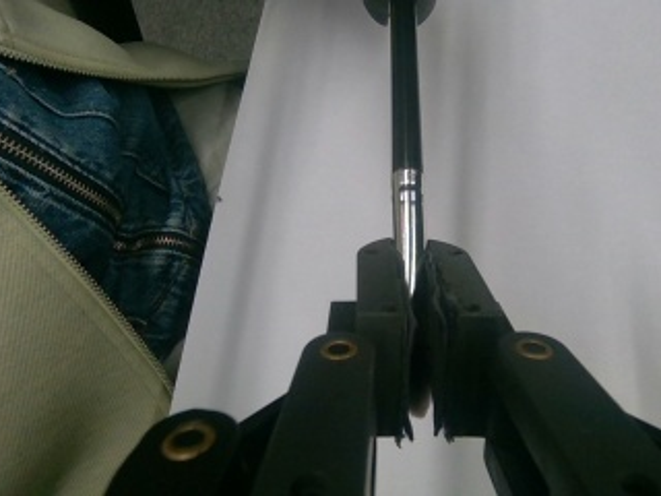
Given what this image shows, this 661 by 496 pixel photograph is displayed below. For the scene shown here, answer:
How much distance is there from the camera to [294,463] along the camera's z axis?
0.164ft

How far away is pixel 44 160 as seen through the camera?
0.759 feet

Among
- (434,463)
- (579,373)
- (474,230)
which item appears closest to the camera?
(579,373)

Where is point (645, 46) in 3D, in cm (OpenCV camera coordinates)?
(20.7, -13.3, 27.5)

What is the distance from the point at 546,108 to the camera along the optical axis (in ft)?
0.863

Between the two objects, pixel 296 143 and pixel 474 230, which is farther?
pixel 296 143

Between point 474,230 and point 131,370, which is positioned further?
point 131,370

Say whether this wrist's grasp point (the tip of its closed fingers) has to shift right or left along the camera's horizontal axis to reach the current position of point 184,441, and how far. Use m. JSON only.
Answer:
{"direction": "left", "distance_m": 0.037}

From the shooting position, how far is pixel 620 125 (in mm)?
258

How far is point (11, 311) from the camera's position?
0.742 feet

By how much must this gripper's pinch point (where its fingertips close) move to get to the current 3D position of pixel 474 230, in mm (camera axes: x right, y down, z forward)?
(60, -16, 130)

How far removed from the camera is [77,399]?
0.838ft

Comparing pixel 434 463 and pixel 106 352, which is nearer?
pixel 434 463

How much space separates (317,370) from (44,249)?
0.710 ft

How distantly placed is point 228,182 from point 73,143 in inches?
3.19

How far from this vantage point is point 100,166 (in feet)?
0.847

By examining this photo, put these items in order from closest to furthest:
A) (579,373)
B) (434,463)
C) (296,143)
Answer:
(579,373) → (434,463) → (296,143)

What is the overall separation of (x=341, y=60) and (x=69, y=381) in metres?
0.238

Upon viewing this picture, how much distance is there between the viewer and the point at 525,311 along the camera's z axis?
0.227 meters

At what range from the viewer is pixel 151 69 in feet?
1.085

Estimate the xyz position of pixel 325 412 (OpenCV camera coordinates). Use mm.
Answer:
(0, 21, 57)

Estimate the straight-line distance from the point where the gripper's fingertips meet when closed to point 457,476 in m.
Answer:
0.144

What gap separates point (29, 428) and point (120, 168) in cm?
14.6

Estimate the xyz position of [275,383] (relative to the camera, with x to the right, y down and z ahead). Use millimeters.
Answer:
(-26, 66, 223)

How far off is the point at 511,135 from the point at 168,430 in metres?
0.255

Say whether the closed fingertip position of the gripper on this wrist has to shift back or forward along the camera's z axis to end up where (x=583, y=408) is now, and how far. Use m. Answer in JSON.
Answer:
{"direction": "back", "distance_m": 0.058}

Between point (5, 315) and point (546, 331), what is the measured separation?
264mm
